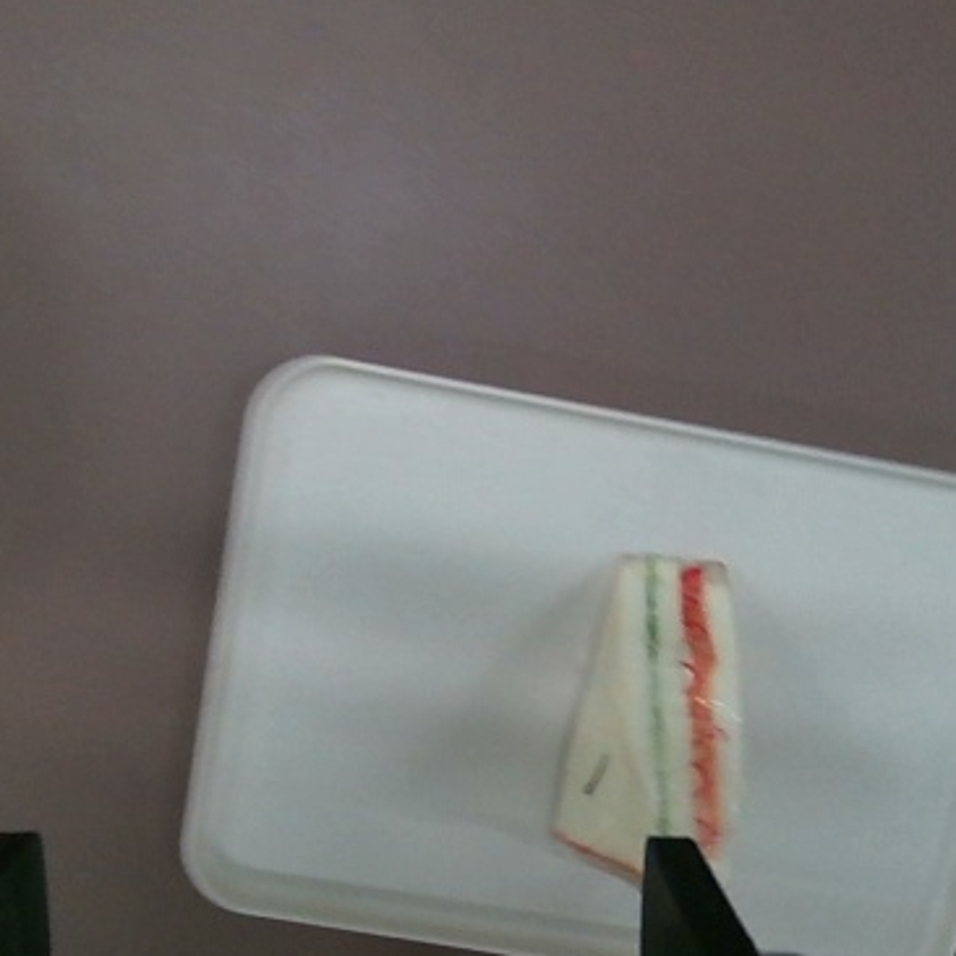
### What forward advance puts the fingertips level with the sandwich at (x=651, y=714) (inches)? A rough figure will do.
That'd be 12 in.

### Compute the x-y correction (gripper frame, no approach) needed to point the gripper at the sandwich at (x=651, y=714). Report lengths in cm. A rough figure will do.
It's 12 cm right and 9 cm down.

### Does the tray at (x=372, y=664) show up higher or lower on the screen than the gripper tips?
In the camera image, the tray at (x=372, y=664) appears higher than the gripper tips.

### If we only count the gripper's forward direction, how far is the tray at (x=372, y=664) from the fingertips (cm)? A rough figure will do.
30 cm forward.

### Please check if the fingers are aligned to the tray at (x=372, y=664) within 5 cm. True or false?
False

